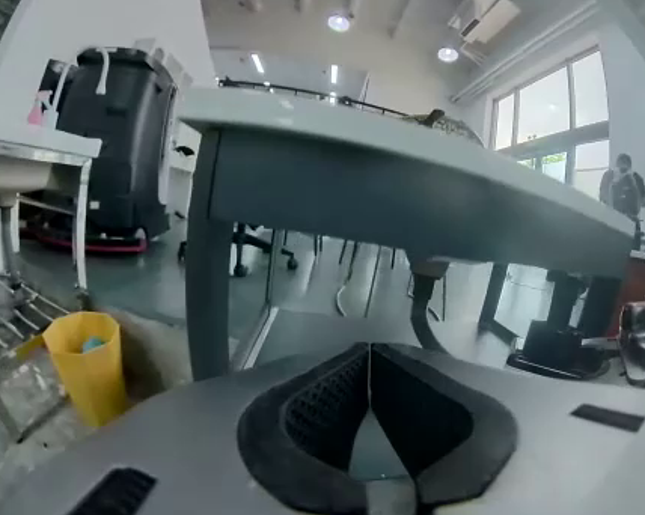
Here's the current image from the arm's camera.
Operator: In three-dimensional space, how far apart are the surface at <410, 419> and the surface at <514, 139>?
Options: 607.6 cm | 397.7 cm
Robot: 607.6 cm
Operator: In three-dimensional space, how far apart are the surface at <395, 401> and the surface at <419, 106>?
Options: 2818.1 cm | 1397.6 cm | 343.7 cm | 693.1 cm
Robot: 693.1 cm
Operator: In three-dimensional space, how far apart are the surface at <235, 384> and the surface at <427, 303>?
Options: 5.1 cm | 10.2 cm | 20.1 cm | 39.9 cm
Robot: 39.9 cm
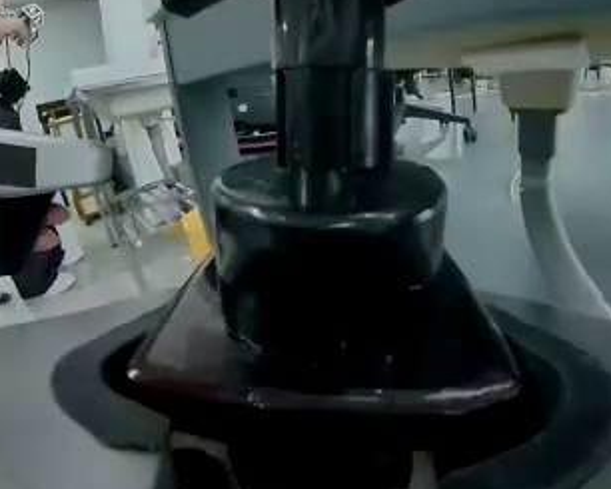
Operator: In three-dimensional space, how far apart are the black pump bottle near <330, 238> and the drain pipe near <544, 178>?
Options: 14.2 cm | 59.3 cm | 29.1 cm
Robot: 29.1 cm
Operator: In three-dimensional space, how far apart are the surface at <160, 84> and the surface at <162, 18>?
Options: 72.7 cm | 36.9 cm
Robot: 72.7 cm
Operator: In three-dimensional space, how far apart are the surface at <500, 136> and the surface at <210, 158>?
Options: 189.7 cm | 288.7 cm | 124.7 cm
Robot: 124.7 cm
